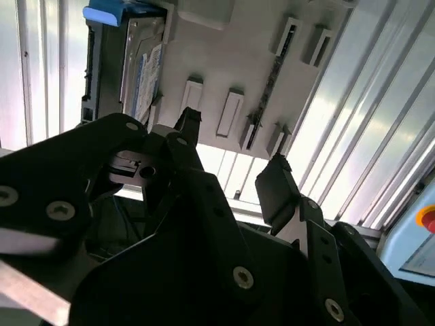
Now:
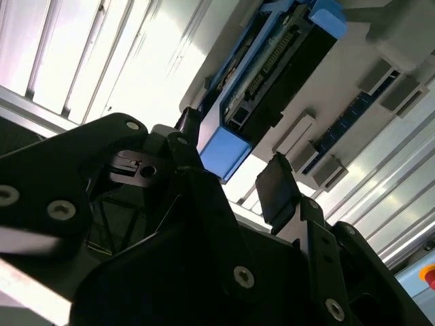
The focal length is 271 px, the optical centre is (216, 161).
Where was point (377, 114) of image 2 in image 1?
[305, 71]
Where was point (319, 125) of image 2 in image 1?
[250, 98]
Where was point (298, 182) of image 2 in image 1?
[257, 158]
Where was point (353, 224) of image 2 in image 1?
[331, 185]
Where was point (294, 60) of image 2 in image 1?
[102, 55]
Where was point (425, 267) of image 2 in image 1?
[420, 211]
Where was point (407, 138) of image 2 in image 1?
[349, 86]
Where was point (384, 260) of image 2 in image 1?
[380, 215]
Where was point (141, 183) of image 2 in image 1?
on the gripper
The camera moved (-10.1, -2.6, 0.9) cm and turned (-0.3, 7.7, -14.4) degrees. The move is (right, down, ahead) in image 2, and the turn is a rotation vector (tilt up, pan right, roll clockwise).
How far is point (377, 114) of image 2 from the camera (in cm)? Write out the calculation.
Match in image 1: (305, 71)
Lens distortion: small
Corrected for the turn = (305, 71) rotated by (0.3, -7.7, 14.4) degrees = (285, 93)
Disparity in x = 285 - 377 = -92 px
Pixels from centre = 285 - 216 = 69 px
Depth = (focal length × move right - pixels from centre × move ahead) / disparity = (271 × (-10.1) - 69 × 0.9) / (-92) = (-2737.1 - 62.1) / (-92) = -2799.2 / (-92) = 30.4 cm
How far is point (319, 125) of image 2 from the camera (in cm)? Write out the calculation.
Match in image 1: (250, 98)
Lens distortion: small
Corrected for the turn = (250, 98) rotated by (0.3, -7.7, 14.4) degrees = (228, 103)
Disparity in x = 228 - 319 = -91 px
Pixels from centre = 228 - 216 = 12 px
Depth = (focal length × move right - pixels from centre × move ahead) / disparity = (271 × (-10.1) - 12 × 0.9) / (-91) = (-2737.1 - 10.8) / (-91) = -2747.9 / (-91) = 30.2 cm
